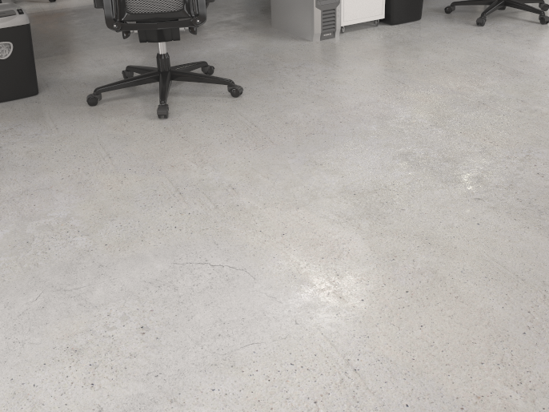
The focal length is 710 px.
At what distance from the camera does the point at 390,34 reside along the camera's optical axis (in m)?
4.79

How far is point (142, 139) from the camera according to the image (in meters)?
3.22

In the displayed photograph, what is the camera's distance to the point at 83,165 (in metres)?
2.98

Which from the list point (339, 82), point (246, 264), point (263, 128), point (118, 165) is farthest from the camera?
point (339, 82)

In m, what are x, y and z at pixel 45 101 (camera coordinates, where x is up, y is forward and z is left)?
(0.55, 3.74, 1.20)

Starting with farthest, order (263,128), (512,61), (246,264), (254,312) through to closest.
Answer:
(512,61)
(263,128)
(246,264)
(254,312)

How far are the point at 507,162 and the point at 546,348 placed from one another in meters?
1.19

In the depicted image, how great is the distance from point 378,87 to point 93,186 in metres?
1.69

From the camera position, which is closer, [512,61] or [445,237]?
[445,237]

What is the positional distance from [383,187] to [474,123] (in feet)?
2.69

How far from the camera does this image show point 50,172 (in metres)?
2.92

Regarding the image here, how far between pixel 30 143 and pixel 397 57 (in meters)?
2.22

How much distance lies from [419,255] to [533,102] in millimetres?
1634

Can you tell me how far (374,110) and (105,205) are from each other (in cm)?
146

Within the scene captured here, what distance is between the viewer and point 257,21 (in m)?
5.25

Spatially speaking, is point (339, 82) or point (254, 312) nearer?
point (254, 312)

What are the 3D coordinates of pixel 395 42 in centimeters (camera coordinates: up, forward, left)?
(107, 460, -80)

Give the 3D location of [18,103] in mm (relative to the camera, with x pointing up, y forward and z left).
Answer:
(532, 3714, 1329)

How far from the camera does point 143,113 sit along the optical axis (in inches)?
139

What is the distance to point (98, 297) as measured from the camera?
6.92ft

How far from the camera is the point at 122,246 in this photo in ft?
7.77

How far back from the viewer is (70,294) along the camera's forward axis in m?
2.13

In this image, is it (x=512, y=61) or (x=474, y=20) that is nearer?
(x=512, y=61)
